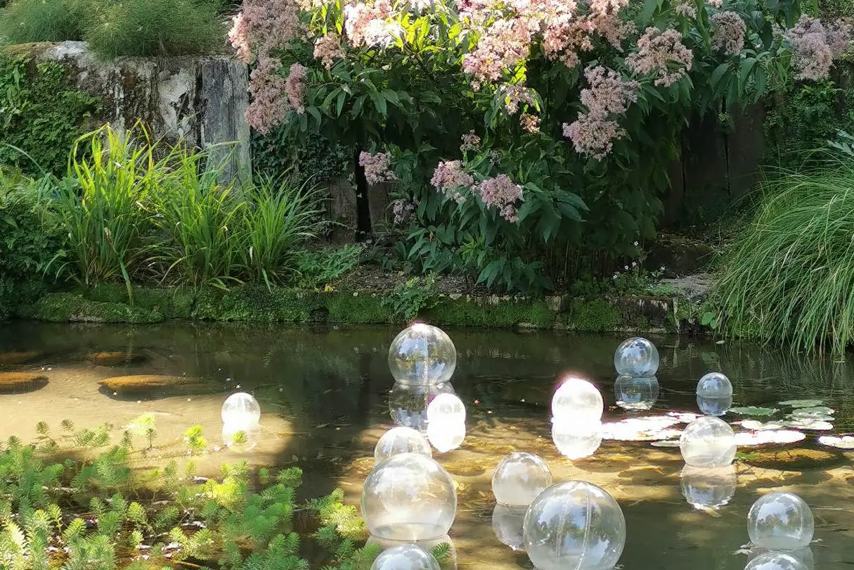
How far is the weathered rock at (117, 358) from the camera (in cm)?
667.6
